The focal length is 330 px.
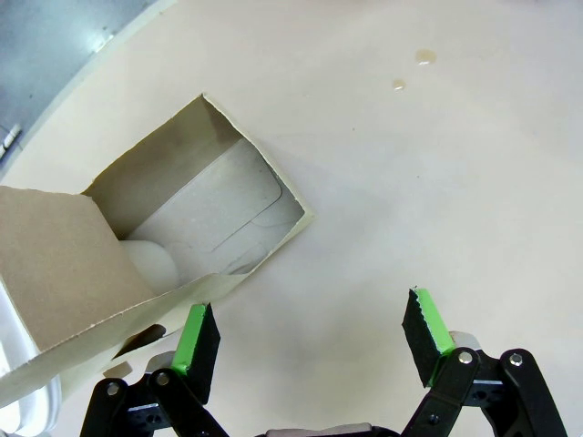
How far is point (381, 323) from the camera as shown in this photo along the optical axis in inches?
8.97

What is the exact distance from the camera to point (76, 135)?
278 millimetres

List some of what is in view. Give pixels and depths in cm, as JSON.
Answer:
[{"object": "carrier", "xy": [55, 256], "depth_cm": 11.5}]

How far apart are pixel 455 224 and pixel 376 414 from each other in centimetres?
15.9

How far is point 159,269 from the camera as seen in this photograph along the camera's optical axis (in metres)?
0.24

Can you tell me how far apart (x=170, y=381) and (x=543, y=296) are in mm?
270

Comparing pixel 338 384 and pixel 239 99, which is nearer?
pixel 338 384

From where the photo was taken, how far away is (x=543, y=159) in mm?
214

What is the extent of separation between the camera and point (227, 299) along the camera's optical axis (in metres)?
0.24

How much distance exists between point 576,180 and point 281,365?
29.4cm

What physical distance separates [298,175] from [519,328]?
21.6 cm

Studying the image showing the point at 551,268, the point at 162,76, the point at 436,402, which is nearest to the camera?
the point at 436,402

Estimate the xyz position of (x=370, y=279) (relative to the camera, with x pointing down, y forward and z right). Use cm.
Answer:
(4.0, 23.1, 5.7)

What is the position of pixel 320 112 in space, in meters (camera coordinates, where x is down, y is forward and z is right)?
(-0.085, 0.243, 0.022)

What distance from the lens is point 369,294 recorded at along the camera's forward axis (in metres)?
0.23

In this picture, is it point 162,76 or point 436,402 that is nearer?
point 436,402

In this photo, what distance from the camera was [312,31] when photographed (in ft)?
0.81

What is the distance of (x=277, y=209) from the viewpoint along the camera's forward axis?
0.24 m
